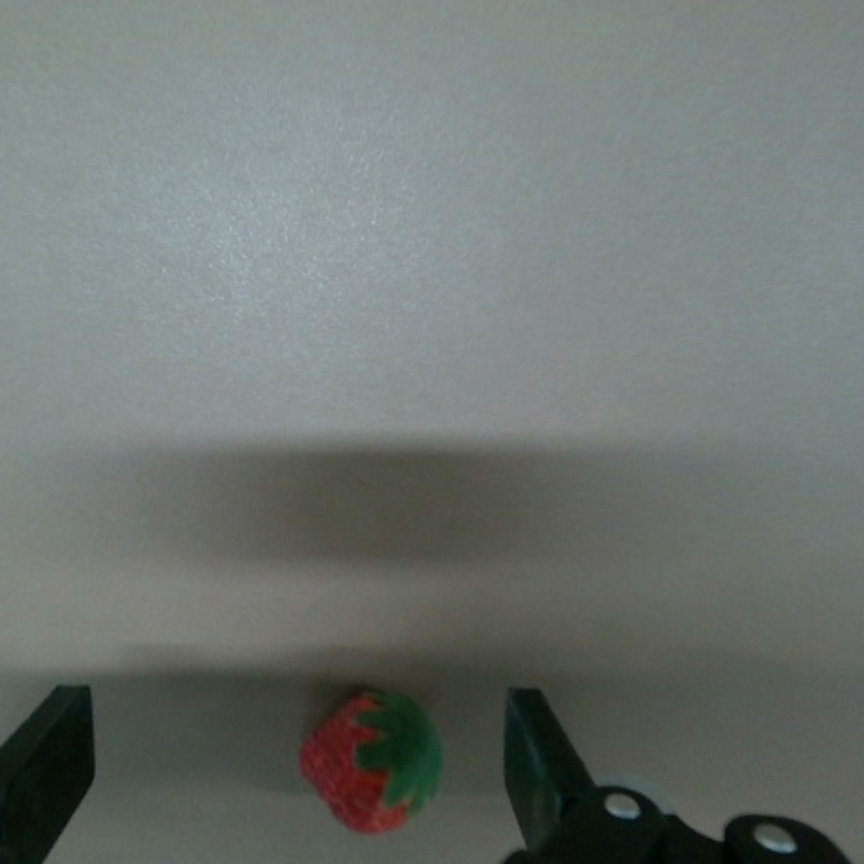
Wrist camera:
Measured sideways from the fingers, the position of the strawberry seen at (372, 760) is 1.7 centimetres right.
